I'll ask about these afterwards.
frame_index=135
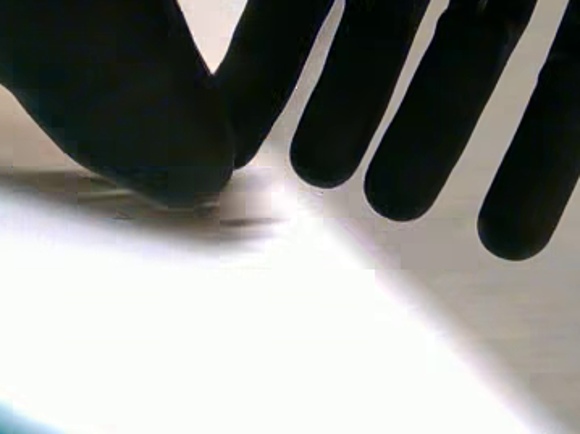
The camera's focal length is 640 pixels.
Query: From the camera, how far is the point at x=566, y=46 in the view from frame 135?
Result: 12.1 centimeters
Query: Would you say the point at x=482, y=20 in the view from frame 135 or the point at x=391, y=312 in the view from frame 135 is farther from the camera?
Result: the point at x=391, y=312 in the view from frame 135
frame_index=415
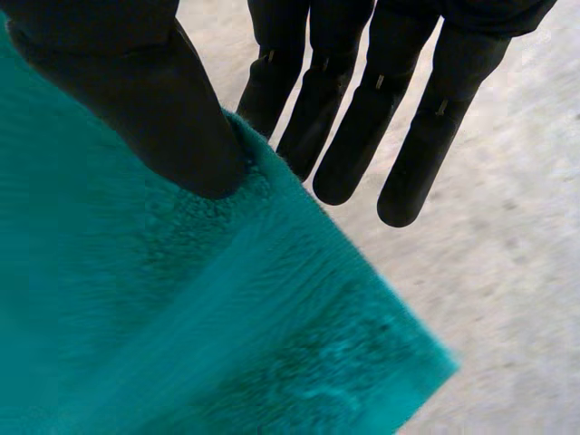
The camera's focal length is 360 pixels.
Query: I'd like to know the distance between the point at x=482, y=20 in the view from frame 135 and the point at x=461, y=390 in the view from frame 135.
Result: 39.4 centimeters
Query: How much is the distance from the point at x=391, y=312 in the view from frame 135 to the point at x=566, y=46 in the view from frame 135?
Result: 43.5 centimeters
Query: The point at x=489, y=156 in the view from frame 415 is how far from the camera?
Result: 53.5 centimeters
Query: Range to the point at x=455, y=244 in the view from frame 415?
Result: 51.3 centimeters
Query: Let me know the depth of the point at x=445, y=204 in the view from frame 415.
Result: 52.4 centimeters
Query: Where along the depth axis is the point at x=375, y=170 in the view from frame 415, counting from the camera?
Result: 54.0 centimeters
